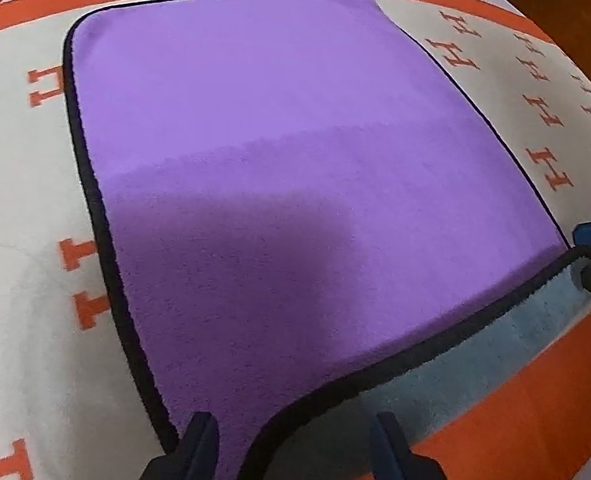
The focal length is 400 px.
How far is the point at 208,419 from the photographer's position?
100 millimetres

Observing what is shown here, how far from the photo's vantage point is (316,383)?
0.502ft

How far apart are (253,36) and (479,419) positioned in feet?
0.922

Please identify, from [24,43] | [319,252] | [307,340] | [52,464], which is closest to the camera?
[52,464]

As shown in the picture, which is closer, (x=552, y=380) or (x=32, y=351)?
(x=32, y=351)

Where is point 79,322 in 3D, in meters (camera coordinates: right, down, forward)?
(-0.088, 0.030, 0.143)

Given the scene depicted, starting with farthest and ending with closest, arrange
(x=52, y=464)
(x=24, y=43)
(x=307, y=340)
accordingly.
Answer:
(x=24, y=43)
(x=307, y=340)
(x=52, y=464)

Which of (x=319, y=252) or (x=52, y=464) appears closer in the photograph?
(x=52, y=464)

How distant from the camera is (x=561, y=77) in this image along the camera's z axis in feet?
1.535

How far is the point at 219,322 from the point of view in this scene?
0.512 feet

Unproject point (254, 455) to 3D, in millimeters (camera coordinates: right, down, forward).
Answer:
(-13, 66, 110)

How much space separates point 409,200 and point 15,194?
208 mm

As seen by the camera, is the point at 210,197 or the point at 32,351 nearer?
the point at 32,351

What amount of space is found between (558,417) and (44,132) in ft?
1.102

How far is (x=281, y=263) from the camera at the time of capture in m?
0.177

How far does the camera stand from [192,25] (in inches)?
10.07

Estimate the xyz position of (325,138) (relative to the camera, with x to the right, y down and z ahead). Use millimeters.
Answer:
(17, -59, 225)

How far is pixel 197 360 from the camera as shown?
0.146 m

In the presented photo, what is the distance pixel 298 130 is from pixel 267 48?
8.4cm

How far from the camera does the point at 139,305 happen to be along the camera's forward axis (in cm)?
15.1

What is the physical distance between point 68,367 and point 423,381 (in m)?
0.143

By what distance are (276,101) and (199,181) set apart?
0.078 metres

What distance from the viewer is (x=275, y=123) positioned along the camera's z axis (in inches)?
8.68
